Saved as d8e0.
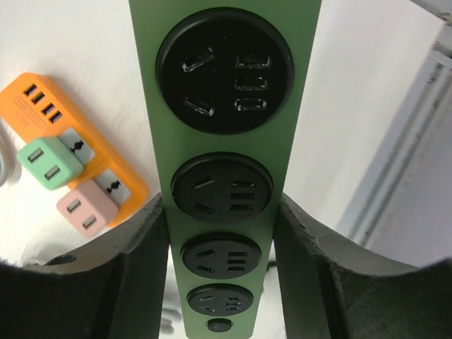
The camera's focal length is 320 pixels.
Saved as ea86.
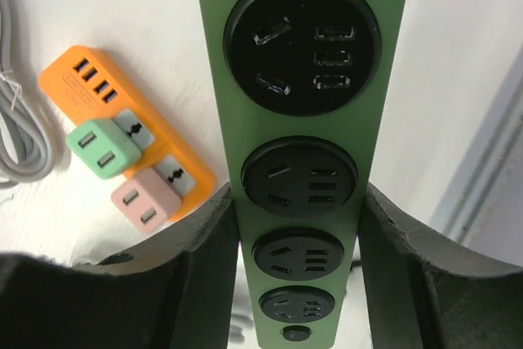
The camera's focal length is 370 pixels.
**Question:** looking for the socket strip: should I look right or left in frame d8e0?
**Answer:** left

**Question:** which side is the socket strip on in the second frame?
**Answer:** left

